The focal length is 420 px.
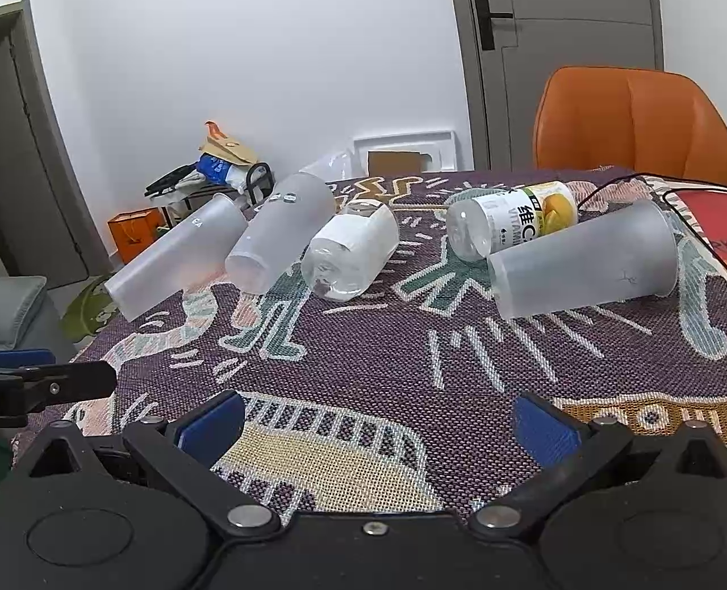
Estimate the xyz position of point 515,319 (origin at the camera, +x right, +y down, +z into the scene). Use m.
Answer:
(0.125, 0.020, 0.334)

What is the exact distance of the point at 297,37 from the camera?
65.07 inches

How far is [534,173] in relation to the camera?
0.60 meters

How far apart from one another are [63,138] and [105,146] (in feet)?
1.29

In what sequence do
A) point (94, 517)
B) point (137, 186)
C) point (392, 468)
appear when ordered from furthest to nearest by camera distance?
point (137, 186) → point (392, 468) → point (94, 517)

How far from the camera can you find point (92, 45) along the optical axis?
1.81 m

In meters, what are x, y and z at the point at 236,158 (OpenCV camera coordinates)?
(-0.615, -0.658, 1.913)

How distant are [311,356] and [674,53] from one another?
1.78 meters

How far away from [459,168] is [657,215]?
5.334 ft

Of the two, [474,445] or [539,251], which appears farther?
[539,251]

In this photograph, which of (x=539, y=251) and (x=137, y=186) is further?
(x=137, y=186)

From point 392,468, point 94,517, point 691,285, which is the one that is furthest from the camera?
point 691,285

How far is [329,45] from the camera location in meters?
1.65

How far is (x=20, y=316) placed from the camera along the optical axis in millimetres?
1194

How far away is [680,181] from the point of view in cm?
53.5

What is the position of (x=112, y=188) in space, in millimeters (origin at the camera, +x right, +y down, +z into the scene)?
(-1650, -695, 2366)

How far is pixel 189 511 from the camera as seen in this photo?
5.5 centimetres

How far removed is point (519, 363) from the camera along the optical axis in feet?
0.96

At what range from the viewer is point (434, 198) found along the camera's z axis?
56.1 centimetres

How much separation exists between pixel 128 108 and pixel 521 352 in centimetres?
253.0

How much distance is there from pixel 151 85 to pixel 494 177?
6.948 feet

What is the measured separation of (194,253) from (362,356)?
267 millimetres

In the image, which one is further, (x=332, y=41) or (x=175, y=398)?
(x=332, y=41)
